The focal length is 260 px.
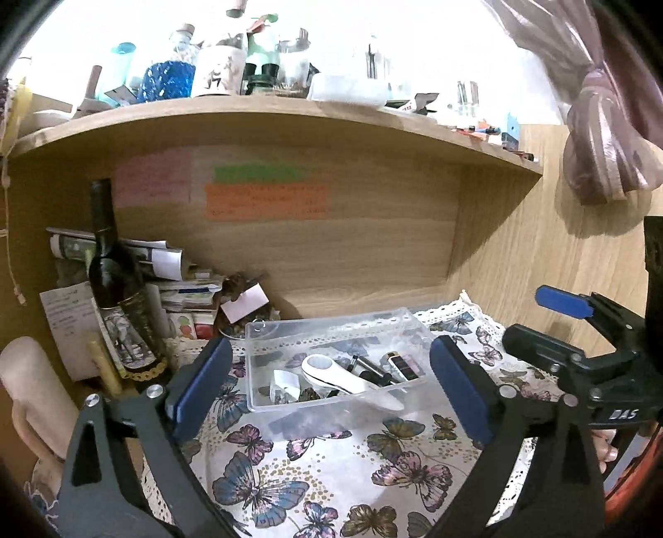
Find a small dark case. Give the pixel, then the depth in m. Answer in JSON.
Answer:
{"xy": [400, 364], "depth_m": 0.373}

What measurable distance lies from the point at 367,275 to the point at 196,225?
345mm

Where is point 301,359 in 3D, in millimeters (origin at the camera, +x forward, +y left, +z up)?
(387, 49, -147)

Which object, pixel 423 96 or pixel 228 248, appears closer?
pixel 423 96

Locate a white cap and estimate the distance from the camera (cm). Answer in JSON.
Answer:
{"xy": [286, 381], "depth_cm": 29.7}

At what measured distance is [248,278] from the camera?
0.40 meters

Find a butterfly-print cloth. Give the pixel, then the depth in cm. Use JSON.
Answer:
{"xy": [332, 472], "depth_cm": 20.7}

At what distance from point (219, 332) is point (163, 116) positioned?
321 mm

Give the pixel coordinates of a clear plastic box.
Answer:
(265, 331)

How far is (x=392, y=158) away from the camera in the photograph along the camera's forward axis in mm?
447

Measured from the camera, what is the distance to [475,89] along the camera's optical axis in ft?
1.22

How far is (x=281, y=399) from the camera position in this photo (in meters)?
0.29

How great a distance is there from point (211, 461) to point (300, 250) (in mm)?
367

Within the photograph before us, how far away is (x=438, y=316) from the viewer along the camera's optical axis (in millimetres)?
513

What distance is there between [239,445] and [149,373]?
0.14 metres

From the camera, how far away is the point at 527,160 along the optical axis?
0.943ft

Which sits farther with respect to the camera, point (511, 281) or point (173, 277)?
point (511, 281)

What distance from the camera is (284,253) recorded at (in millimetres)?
451

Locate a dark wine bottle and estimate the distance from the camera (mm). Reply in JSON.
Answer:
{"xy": [114, 282], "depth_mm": 200}

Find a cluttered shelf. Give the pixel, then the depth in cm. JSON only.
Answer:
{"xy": [290, 112], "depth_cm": 18.2}

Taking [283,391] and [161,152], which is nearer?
[283,391]

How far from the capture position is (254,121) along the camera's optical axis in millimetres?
209

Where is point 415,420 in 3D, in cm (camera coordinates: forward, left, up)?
(27.6, -10.9, -19.9)
